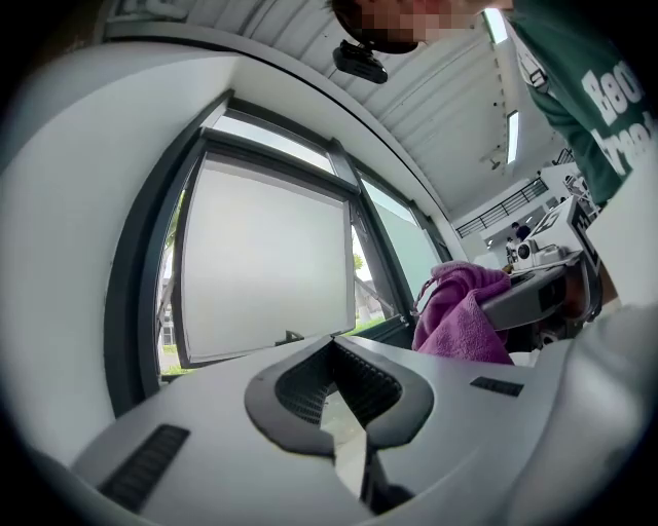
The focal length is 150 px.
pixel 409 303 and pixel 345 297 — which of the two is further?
pixel 345 297

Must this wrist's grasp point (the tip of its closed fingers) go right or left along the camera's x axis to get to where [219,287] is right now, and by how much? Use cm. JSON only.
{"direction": "left", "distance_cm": 38.4}

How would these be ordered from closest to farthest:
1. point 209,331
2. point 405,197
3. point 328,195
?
point 209,331, point 328,195, point 405,197

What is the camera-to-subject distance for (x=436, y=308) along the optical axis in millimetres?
138

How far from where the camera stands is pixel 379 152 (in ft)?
4.432

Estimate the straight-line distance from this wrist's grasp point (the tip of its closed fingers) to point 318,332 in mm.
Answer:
622

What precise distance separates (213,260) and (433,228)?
3.231 m

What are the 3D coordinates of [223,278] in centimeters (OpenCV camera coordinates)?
(-36.8, 6.1, 47.5)

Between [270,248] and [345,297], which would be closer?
[270,248]

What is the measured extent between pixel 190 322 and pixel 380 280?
0.776 meters

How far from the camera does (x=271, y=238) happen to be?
616 mm

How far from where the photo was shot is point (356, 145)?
48.74 inches

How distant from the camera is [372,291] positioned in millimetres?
770

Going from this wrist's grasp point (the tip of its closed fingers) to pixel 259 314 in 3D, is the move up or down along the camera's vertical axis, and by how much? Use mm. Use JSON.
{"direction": "down", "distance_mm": 144}

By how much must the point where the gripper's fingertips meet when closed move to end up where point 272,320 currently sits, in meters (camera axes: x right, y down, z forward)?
(-0.226, 0.172, 0.444)

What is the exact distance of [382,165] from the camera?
1519mm

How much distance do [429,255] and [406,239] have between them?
0.642 metres

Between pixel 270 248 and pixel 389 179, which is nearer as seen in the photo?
pixel 270 248

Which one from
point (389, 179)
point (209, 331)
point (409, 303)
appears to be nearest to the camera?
point (209, 331)

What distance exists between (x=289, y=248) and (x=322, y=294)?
262mm

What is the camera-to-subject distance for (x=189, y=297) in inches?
15.51

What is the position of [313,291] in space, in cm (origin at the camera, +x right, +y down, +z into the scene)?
(-7.8, 13.6, 69.3)

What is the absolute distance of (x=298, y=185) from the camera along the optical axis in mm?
699

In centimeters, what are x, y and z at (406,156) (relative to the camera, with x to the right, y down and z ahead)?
(89.8, -123.4, 152.4)

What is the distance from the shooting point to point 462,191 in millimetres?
2586

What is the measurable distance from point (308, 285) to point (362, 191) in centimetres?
63.9

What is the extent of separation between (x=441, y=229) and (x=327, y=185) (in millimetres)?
2848
